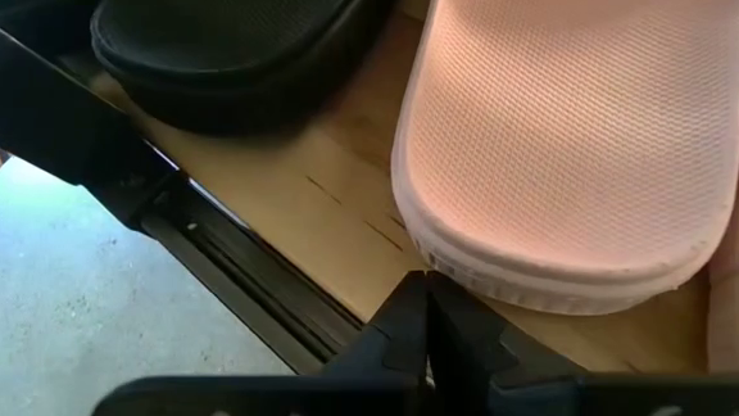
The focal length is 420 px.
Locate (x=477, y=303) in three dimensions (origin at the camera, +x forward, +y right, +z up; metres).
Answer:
(0.083, 0.022, -0.019)

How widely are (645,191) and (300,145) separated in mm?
102

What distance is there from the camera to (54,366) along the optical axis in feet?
3.575

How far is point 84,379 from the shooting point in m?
1.059

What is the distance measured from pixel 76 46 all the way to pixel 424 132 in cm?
15.4

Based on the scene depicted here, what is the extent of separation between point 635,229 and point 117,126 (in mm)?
153

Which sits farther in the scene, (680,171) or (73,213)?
(73,213)

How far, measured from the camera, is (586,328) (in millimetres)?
103

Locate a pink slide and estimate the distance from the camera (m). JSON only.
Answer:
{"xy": [575, 138], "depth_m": 0.093}

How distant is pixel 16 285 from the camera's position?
1213 mm

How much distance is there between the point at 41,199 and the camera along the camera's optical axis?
1320mm

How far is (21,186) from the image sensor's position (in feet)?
4.455

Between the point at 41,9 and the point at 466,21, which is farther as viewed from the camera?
the point at 41,9

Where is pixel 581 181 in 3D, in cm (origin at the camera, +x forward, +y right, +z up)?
(8.8, 4.6, 0.6)

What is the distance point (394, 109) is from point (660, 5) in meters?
0.078

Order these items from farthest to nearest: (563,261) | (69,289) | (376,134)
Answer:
(69,289) > (376,134) > (563,261)

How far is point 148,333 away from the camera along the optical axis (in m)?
1.075

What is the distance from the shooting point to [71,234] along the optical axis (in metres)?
1.248
